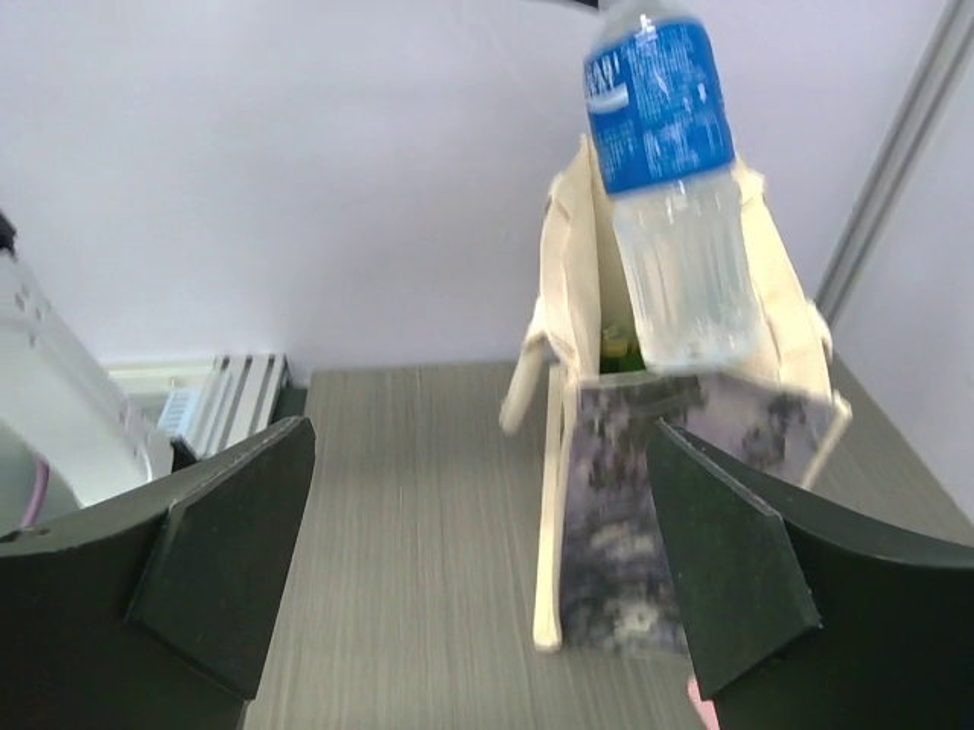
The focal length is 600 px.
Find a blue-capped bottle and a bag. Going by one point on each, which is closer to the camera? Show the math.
Blue-capped bottle: pixel (655, 98), depth ≈ 27.4 cm
Bag: pixel (772, 411), depth ≈ 32.3 cm
Comparison: 27.4 < 32.3
Closer: blue-capped bottle
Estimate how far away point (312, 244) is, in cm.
68.0
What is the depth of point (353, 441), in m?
0.68
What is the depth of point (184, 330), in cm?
74.4
